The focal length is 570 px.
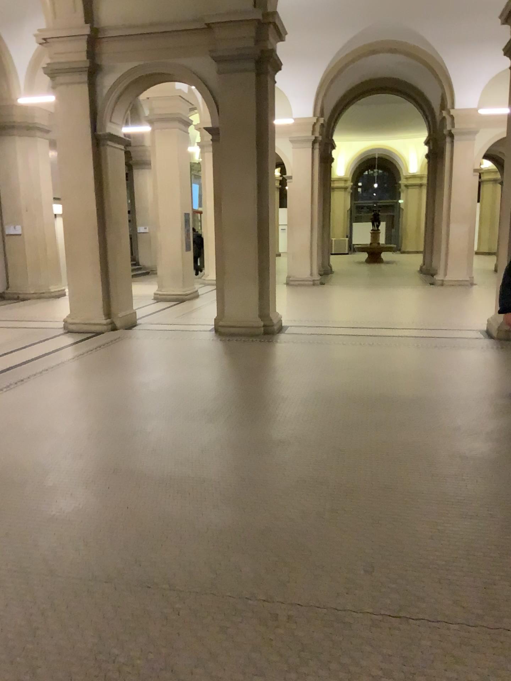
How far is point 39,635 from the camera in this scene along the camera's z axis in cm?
233

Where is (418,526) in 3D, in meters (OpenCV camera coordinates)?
(0.91, 1.08, 3.14)

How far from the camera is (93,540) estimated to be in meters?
3.05

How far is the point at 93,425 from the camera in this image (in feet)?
15.7

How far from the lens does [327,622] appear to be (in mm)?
2395

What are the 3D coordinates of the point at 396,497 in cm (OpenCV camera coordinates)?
(87, 101, 348)

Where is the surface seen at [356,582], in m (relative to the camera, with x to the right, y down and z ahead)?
(0.48, 1.17, 2.66)

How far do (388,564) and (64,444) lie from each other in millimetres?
2694

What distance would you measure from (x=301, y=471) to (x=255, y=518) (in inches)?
28.1

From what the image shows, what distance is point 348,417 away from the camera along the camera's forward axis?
16.1 ft

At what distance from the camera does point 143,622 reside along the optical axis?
7.91 feet

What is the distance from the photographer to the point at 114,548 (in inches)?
117

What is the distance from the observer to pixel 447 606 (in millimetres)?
2486

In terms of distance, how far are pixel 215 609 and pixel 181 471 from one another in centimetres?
149

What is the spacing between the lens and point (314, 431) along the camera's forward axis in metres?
4.62

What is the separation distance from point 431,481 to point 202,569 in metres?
1.68
